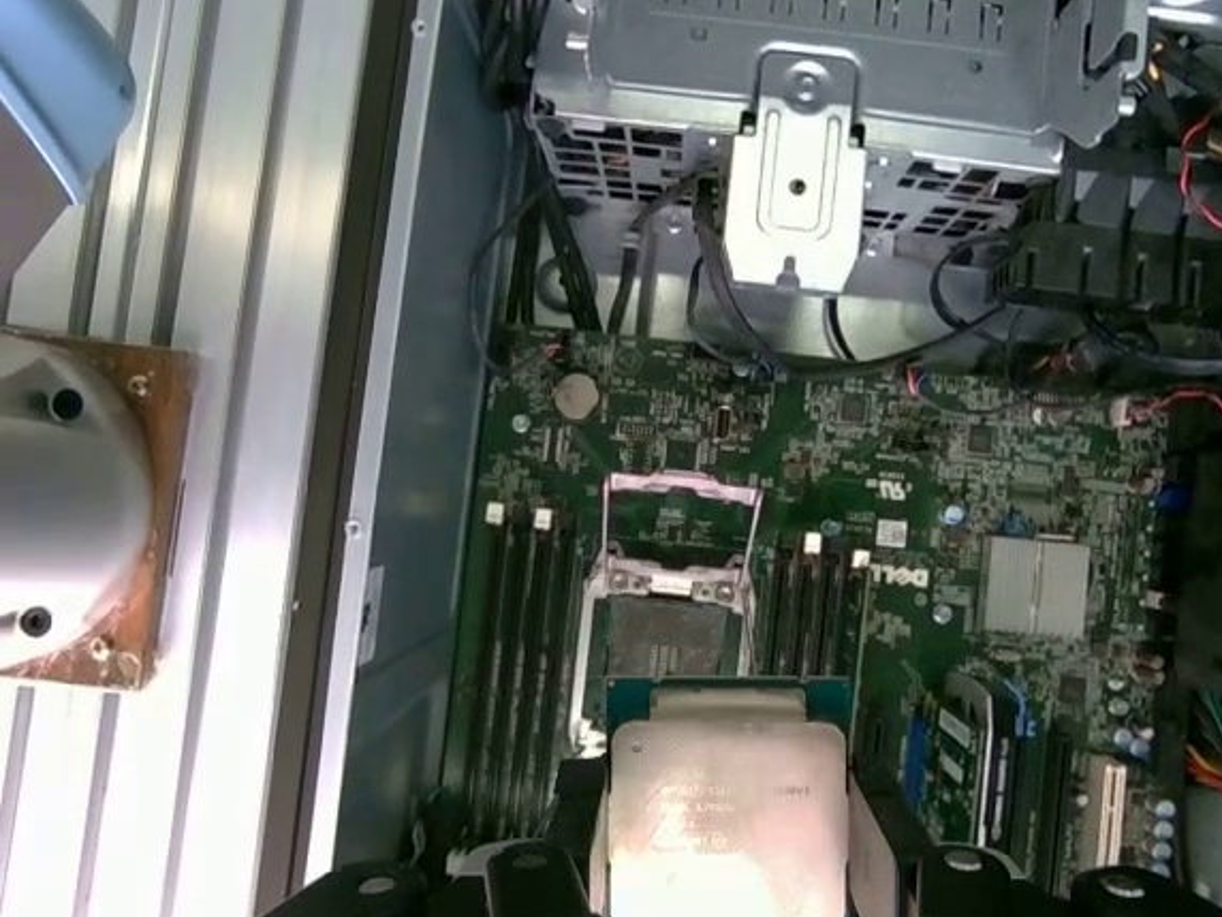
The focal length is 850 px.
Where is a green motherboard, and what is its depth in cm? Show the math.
Location: (932, 541)
Edge pixels: (463, 580), (1147, 639)
Span in pixels = √((1147 − 463)² + (639 − 580)²) = 687 px
Actual span ≈ 30.4 cm
Depth = focal length × actual span / span in pixels = 850 × 30.4 / 687 = 37.6 cm
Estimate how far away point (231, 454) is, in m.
0.398
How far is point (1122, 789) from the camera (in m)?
0.358
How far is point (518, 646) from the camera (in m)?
0.370
